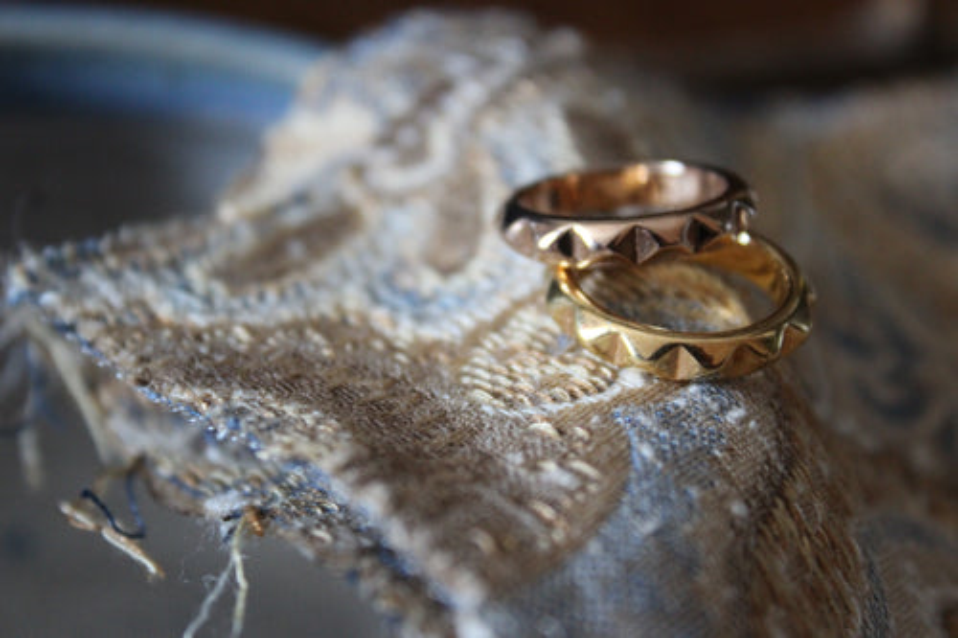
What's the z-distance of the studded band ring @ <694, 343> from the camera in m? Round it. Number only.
0.11
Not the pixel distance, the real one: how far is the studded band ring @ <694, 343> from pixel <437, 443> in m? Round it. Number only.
0.02
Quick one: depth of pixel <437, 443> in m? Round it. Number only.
0.11
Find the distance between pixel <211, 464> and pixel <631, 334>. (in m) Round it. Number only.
0.04
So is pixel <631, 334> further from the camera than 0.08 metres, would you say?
Yes
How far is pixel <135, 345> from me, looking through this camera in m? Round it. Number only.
0.12
